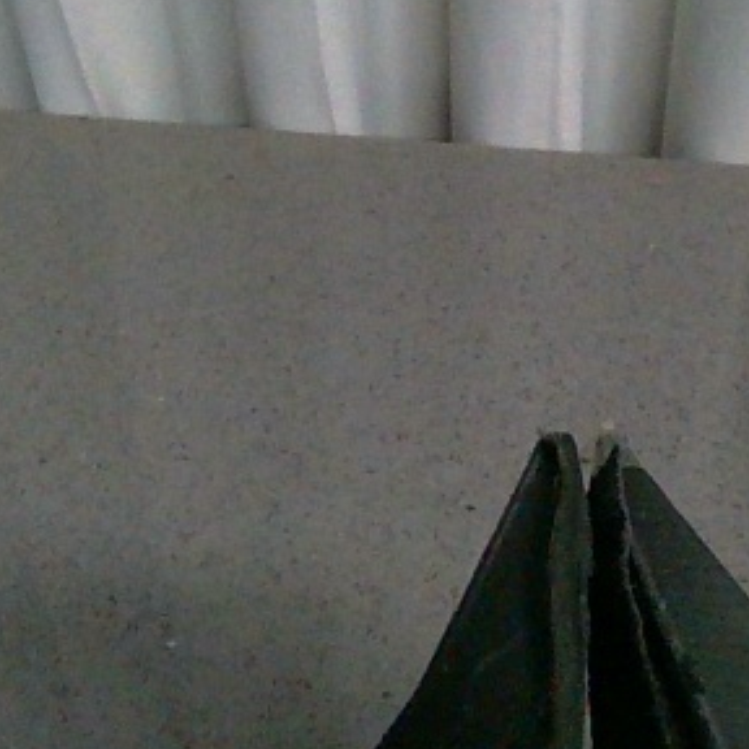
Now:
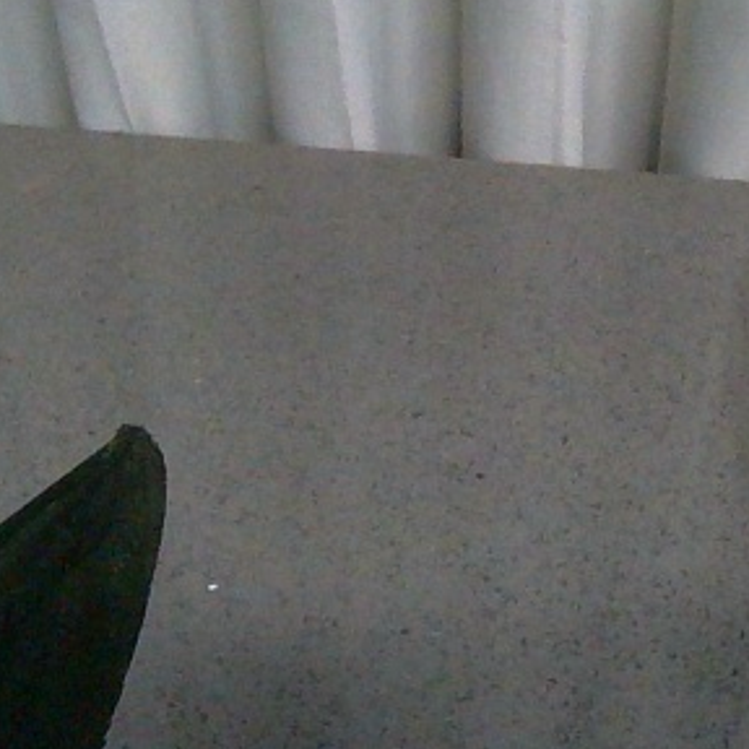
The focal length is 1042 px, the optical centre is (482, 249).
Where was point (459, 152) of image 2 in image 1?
[448, 134]
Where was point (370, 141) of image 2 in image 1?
[353, 123]
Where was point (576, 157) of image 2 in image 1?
[573, 140]
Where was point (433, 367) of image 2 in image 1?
[419, 382]
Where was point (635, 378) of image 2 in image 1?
[641, 392]
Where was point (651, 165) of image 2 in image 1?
[654, 147]
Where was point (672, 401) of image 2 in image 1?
[681, 419]
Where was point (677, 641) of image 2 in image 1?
hidden
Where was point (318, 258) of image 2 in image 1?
[296, 257]
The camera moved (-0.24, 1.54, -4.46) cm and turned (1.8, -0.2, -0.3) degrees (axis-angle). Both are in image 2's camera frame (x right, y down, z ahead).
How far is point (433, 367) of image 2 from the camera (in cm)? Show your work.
In image 1: (419, 382)
Lens distortion: small
Without the rotation = (419, 382) rotated by (-1.8, 0.2, 0.3) degrees = (422, 415)
Shift in y = 415 - 367 = 48 px
Pixels from centre = 415 - 249 = 166 px
Depth = (focal length · move down - pixels from centre · move ahead) / shift = (1042 · 1.54 - 166 · (-4.46)) / 48 = (1604.68 - (-740.36)) / 48 = 2345.04 / 48 = 48.9 cm
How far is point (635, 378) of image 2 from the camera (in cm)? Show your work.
In image 1: (641, 392)
Lens distortion: small
Without the rotation = (641, 392) rotated by (-1.8, 0.2, 0.3) degrees = (645, 426)
Shift in y = 426 - 378 = 48 px
Pixels from centre = 426 - 249 = 177 px
Depth = (focal length · move down - pixels from centre · move ahead) / shift = (1042 · 1.54 - 177 · (-4.46)) / 48 = (1604.68 - (-789.42)) / 48 = 2394.1 / 48 = 49.9 cm
